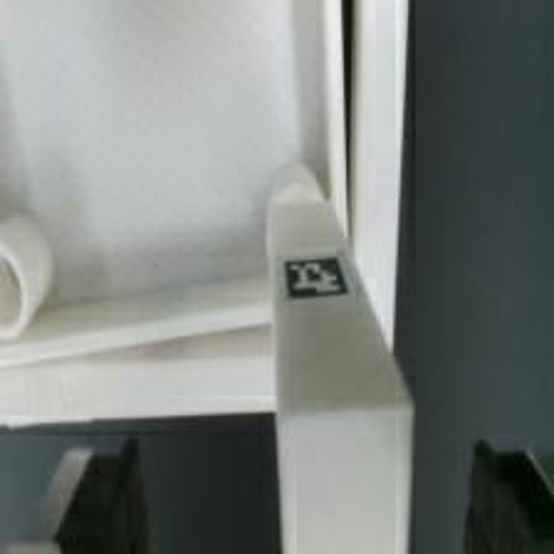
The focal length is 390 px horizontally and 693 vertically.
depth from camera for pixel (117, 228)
around 22.9cm
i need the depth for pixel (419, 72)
around 21.1cm
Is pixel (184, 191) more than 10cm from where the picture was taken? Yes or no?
yes
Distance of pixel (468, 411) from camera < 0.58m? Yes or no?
yes
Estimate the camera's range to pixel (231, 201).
around 22.6cm
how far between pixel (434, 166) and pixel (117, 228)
around 18.4cm
